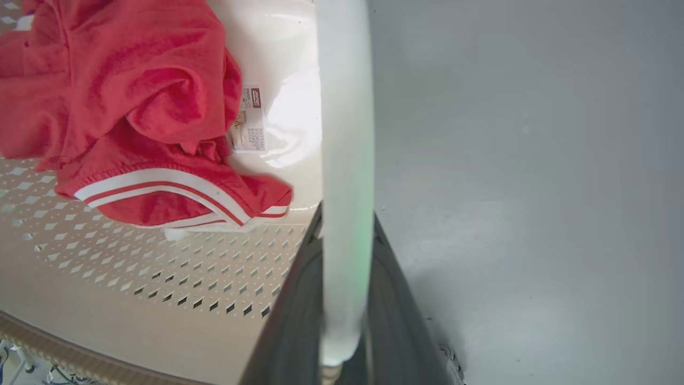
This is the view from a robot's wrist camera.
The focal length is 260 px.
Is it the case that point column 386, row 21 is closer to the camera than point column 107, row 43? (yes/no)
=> No
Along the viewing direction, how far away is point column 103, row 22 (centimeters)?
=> 18
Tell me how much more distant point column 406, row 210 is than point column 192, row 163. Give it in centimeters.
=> 15
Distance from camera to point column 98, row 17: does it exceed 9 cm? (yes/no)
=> Yes
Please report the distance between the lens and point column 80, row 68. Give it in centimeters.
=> 18
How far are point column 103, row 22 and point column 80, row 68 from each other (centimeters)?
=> 4
